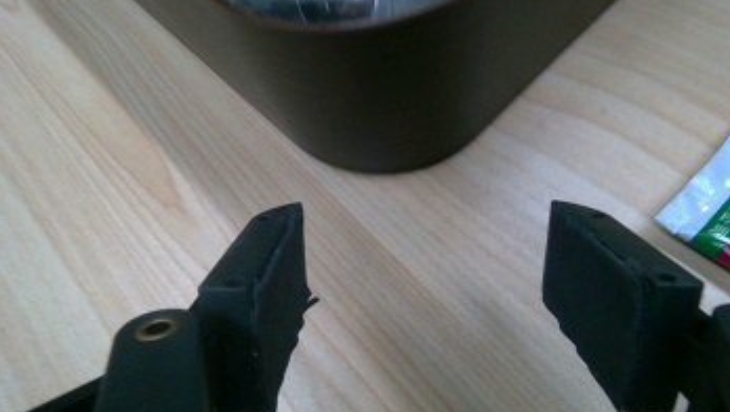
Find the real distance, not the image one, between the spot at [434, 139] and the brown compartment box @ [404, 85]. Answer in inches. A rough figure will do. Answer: 1
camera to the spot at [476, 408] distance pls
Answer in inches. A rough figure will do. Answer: 5
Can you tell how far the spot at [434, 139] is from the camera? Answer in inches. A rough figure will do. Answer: 5
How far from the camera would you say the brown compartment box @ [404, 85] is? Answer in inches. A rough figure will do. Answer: 4
